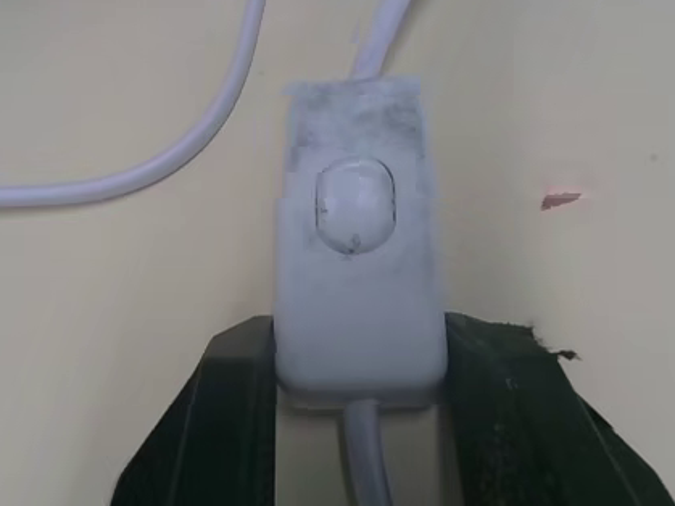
Kindly provide the distance between pixel (248,107) and the switch at (361,236). Measure in inches. Just the number. Answer: 1.9
how far away is pixel (380,141) from pixel (516,242)
Measure in inches. Just the number. Answer: 1.1
Range to the switch at (361,236)? Measure in inches. Just the number. Answer: 3.9
Give the depth of pixel (380,141) relative to the camera. Measure in inches. Just the number. Answer: 4.4
please estimate depth for pixel (247,179)
Measure in inches. Just the number. Answer: 4.7
I'd like the distance from the camera to pixel (516,242). Measure in inches. Just the number. Answer: 4.2
Pixel (247,179) and pixel (276,329): distance? Measure in inches. Just the number. Answer: 1.4
Which is farther out, pixel (248,107) or pixel (126,350)? Answer: pixel (248,107)
